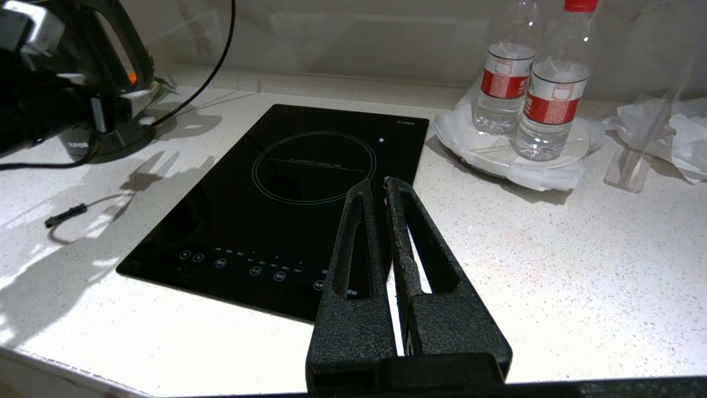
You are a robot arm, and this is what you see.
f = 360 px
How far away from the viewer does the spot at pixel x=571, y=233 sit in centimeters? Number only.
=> 44.6
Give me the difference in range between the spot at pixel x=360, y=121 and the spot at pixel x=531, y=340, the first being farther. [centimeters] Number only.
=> 30.8
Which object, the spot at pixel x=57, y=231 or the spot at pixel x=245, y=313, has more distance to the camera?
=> spot at pixel x=57, y=231
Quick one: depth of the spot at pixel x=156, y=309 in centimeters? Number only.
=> 38.6
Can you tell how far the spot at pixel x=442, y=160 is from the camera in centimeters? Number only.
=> 56.3
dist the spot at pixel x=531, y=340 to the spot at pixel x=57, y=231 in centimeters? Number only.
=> 60.4
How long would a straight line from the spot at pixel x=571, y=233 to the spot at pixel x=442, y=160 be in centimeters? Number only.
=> 20.7
